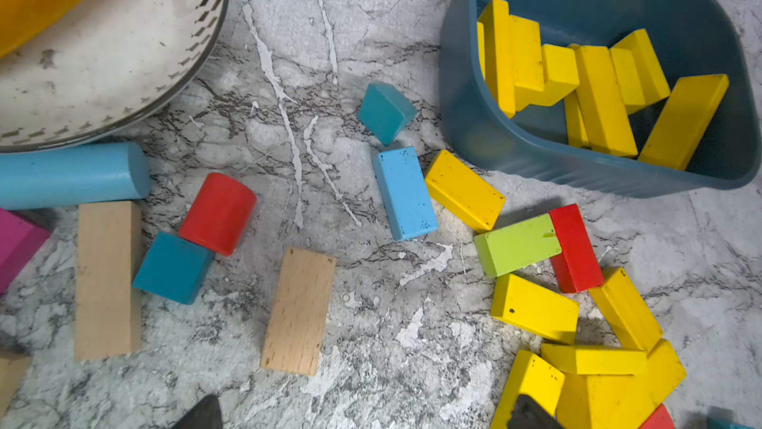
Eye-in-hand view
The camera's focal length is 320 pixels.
Distance of the lime-green block at (518, 245) relative to the red block at (215, 223), in millimetres? Answer in a sentence. I'd say 196 mm.
Looking at the picture, what's the actual width of the yellow block at (457, 187), in millimetres? Answer in a sentence. That'd be about 32 mm.
Identify the one closer to the camera: the yellow block at (457, 187) or the red block at (215, 223). Tell me briefly. The red block.
